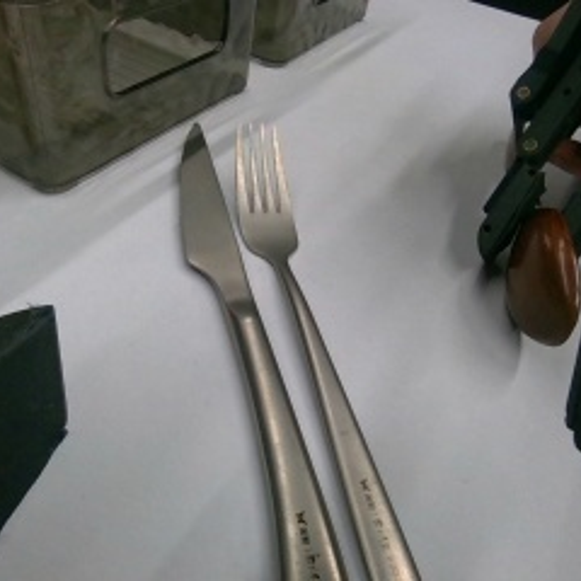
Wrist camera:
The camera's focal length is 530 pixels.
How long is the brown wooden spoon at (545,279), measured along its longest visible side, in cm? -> 5.0 centimeters.
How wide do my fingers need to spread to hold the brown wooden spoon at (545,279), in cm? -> 2.4 centimeters.
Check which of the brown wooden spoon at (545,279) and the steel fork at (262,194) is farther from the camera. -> The steel fork.
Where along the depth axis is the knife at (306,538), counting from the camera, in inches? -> 5.3 inches.
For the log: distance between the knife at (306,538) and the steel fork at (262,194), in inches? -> 6.0 inches.
